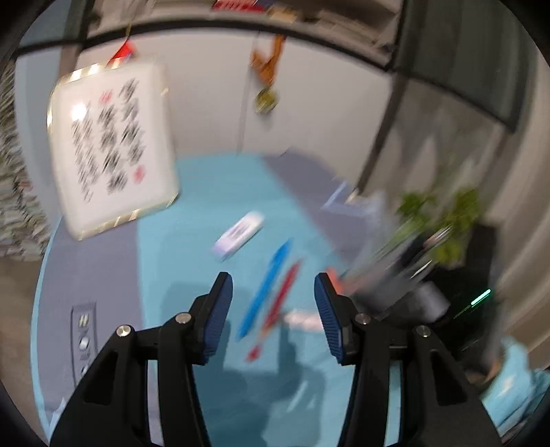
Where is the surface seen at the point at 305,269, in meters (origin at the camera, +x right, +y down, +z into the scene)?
(0.037, 0.056, 0.259)

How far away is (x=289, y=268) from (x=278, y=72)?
1.754ft

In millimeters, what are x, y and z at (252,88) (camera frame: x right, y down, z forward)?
(-67, -381, 500)

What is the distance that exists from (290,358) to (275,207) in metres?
0.228

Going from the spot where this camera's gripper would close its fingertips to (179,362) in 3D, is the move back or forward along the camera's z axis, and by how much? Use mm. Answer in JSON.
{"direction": "back", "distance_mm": 79}

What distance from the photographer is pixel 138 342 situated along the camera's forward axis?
0.061 metres

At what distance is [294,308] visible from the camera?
0.216 meters

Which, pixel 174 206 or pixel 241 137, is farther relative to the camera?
pixel 241 137

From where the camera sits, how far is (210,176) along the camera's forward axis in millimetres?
374

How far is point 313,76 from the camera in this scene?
515 millimetres

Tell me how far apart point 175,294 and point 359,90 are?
30.33 inches

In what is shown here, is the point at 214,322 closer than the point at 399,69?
Yes

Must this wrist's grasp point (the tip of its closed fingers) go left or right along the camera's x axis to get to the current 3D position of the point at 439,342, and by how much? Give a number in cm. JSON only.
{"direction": "right", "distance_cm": 6.2}

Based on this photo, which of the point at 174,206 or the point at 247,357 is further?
the point at 174,206

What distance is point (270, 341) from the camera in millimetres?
183

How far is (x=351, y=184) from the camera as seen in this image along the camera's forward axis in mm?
890

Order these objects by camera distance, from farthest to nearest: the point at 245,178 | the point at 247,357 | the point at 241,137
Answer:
the point at 241,137
the point at 245,178
the point at 247,357

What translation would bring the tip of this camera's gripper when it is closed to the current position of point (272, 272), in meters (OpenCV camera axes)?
(-0.004, 0.021, 0.113)

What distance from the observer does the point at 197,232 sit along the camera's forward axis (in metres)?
0.270

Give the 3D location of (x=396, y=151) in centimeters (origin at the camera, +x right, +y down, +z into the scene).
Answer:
(50.9, -30.8, 74.6)

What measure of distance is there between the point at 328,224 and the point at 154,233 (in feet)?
0.856

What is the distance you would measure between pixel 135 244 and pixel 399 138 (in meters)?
0.933

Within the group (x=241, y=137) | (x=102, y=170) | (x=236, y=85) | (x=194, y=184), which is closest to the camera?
(x=102, y=170)

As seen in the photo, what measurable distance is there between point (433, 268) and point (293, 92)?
58.0cm

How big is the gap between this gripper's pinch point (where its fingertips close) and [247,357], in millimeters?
100

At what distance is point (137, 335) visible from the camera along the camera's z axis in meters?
0.064

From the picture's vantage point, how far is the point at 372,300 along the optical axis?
0.594 feet
